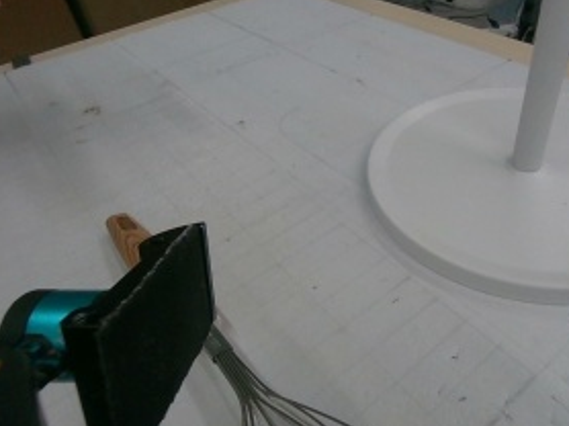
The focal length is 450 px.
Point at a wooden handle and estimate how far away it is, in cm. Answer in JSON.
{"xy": [127, 232], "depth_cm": 26.3}
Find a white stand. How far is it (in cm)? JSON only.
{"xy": [486, 220], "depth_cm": 25.3}
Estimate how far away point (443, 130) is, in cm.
32.4
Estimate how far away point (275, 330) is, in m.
0.224
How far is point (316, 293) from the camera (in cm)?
23.9
